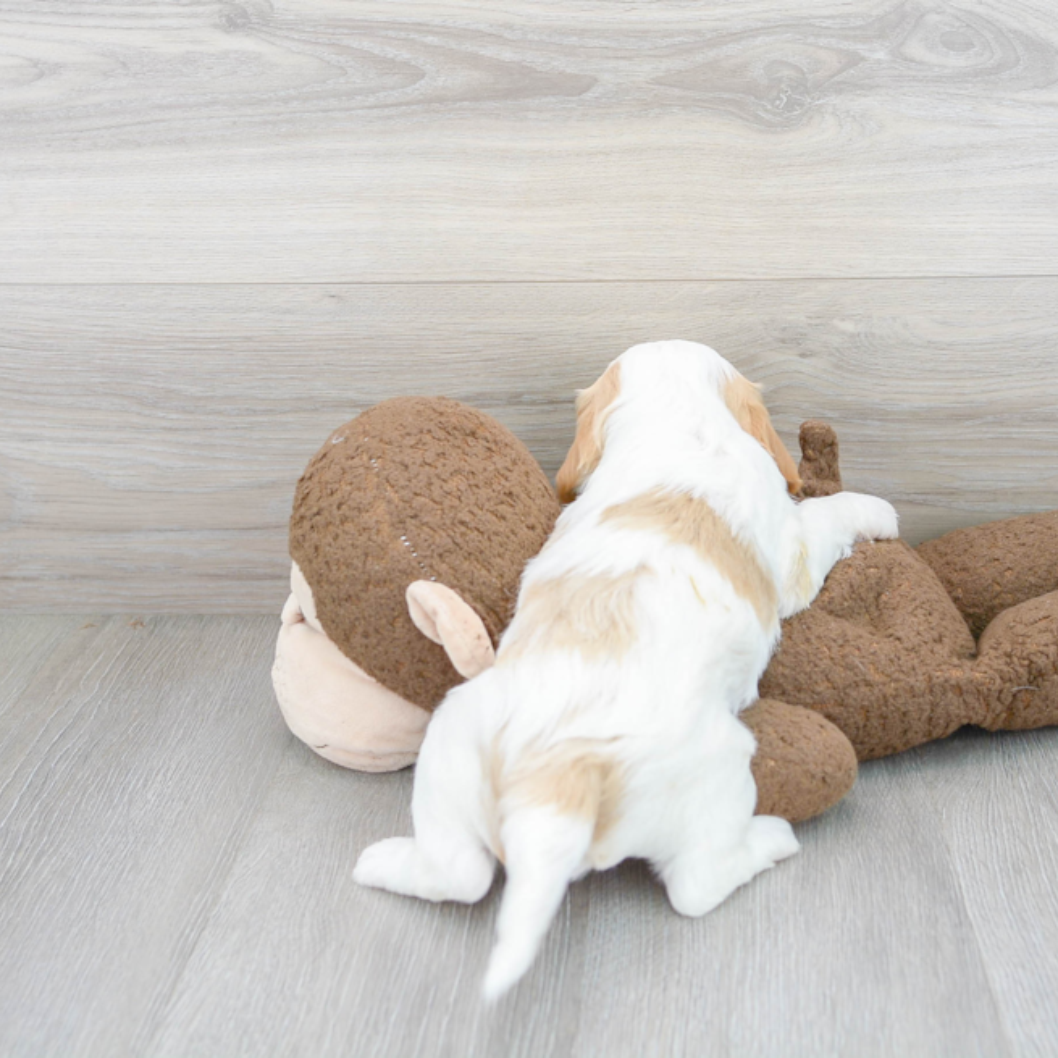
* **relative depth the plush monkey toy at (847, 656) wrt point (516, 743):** 5.4 inches.
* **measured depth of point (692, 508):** 30.5 inches.
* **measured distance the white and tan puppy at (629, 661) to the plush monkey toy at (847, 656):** 6.3 inches.
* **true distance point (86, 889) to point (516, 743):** 9.4 inches.
